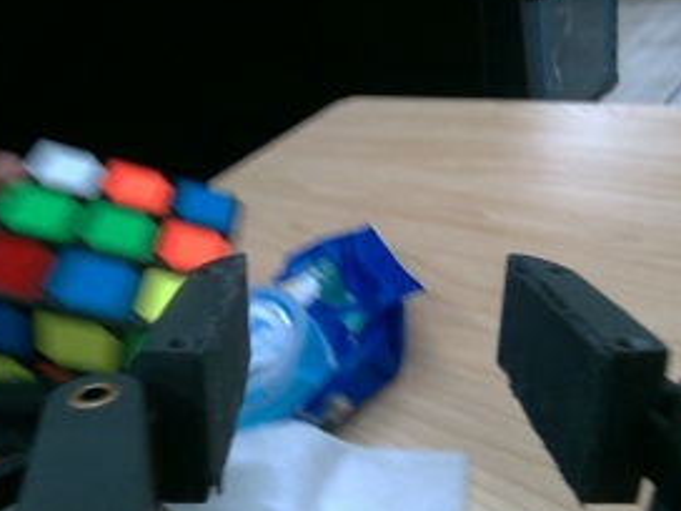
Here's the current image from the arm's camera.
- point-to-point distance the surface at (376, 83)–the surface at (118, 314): 55.8 inches
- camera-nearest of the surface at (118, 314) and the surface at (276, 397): the surface at (118, 314)
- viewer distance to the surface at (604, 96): 72.5 inches
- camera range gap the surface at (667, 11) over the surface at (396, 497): 92.9 inches
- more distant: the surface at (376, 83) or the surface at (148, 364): the surface at (376, 83)
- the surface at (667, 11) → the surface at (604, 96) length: 45.7 inches
